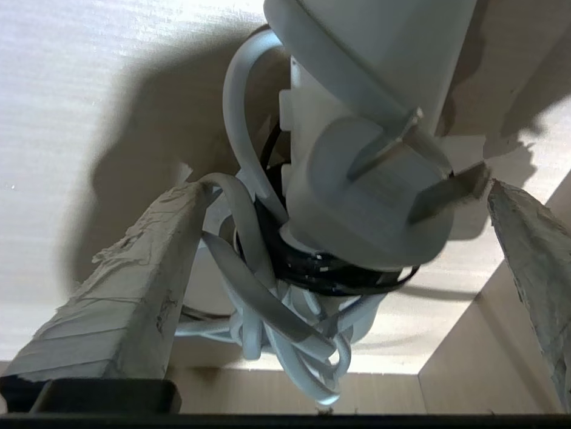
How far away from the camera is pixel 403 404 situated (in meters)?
0.215

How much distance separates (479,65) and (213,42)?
0.253 ft

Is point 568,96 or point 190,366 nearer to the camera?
point 568,96

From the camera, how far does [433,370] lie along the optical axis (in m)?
0.209

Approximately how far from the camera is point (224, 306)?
7.12 inches

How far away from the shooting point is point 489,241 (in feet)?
0.504

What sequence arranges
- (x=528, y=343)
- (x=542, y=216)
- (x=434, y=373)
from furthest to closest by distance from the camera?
(x=434, y=373) > (x=528, y=343) > (x=542, y=216)

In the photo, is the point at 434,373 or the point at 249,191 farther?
the point at 434,373

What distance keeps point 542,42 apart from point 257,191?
0.303 feet

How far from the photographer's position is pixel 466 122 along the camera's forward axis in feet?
0.402

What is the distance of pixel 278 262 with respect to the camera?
0.355 feet

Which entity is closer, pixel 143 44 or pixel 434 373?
pixel 143 44

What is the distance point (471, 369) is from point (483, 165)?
0.339 ft

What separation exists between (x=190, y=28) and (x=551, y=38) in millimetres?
102

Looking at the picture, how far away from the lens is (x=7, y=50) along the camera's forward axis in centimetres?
11.0

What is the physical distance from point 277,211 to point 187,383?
0.148 metres

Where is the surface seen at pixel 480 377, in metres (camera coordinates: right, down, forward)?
(0.089, 0.074, 0.171)

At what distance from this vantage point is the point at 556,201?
0.137 m

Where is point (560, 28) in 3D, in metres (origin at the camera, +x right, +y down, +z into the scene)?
(0.078, -0.053, 0.103)

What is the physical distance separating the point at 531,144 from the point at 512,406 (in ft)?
0.346

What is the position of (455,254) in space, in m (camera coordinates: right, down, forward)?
(0.072, 0.017, 0.159)

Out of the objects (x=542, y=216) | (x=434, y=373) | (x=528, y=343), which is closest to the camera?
(x=542, y=216)

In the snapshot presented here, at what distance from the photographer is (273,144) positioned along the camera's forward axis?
0.122m
